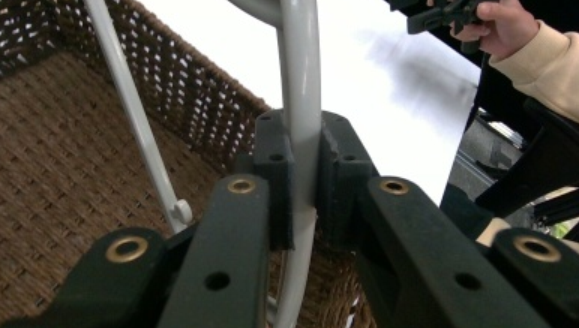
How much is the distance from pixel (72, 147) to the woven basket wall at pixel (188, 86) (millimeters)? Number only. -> 120
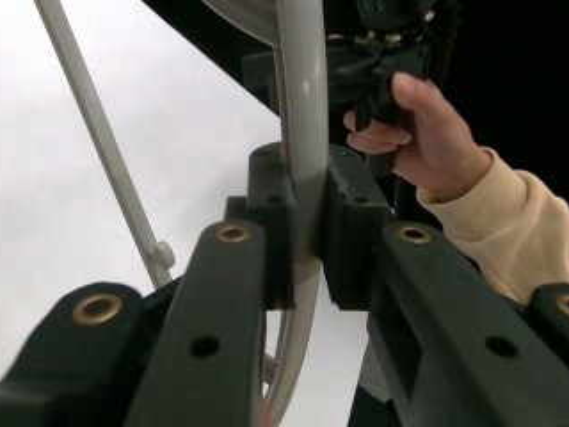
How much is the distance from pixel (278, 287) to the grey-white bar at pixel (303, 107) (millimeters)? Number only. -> 43
